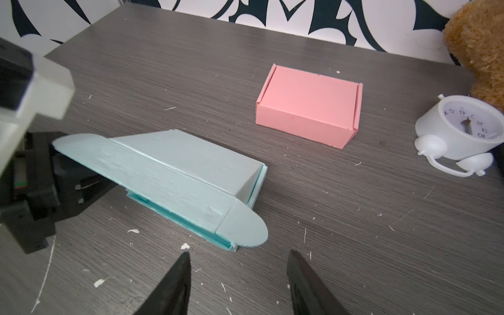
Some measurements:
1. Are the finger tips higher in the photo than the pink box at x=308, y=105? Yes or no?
No.
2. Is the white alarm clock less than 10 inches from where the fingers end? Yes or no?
No.
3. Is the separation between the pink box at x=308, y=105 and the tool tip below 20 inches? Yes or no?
Yes.
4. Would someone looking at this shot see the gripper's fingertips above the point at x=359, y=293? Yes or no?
Yes.
